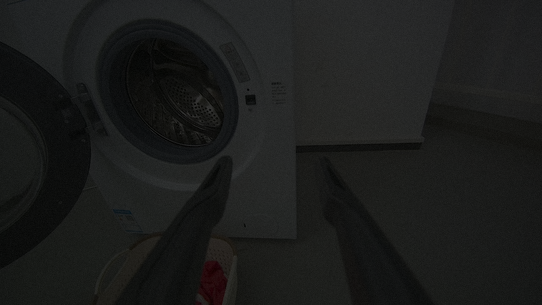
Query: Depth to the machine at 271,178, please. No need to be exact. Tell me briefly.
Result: Close to 554 millimeters.
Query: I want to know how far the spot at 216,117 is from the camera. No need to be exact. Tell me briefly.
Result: Roughly 909 millimeters from the viewpoint.
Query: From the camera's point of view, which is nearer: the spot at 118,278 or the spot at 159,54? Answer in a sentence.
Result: The spot at 118,278 sits closer.
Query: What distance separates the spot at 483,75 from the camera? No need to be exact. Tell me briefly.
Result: Approximately 1262 millimeters.
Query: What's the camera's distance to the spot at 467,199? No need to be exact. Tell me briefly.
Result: Looks like 782 millimeters.
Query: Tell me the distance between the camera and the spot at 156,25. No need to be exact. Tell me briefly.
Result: Approximately 414 millimeters.
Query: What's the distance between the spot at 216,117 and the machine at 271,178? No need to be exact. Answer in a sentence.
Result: It comes to 478 millimeters.
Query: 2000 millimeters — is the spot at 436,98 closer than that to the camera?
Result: Yes.
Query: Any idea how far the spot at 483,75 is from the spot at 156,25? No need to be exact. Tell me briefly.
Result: 1828 millimeters
